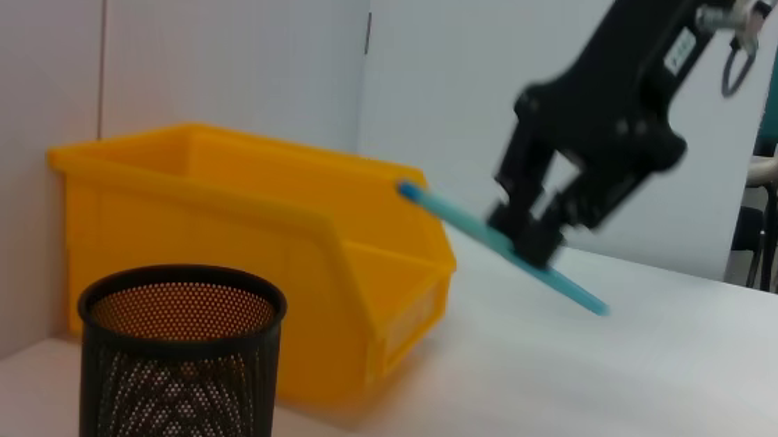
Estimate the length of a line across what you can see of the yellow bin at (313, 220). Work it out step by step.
Actual size ≈ 23.9 cm
Edge pixels: (67, 227), (444, 305)
Size in the image = √((444 − 67)² + (305 − 227)²) = 385 px
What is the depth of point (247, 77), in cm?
69.0
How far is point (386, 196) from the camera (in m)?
0.573
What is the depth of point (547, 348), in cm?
61.0
